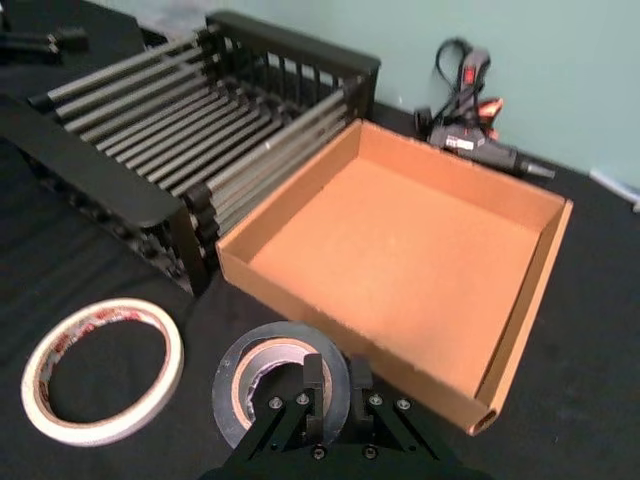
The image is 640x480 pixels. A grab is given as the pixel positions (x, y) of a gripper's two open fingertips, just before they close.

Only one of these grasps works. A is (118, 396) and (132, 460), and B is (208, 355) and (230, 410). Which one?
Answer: A

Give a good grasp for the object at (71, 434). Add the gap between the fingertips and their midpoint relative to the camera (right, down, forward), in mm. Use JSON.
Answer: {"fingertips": [[16, 440], [72, 396]], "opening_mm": 32, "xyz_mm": [-162, 101, 228]}

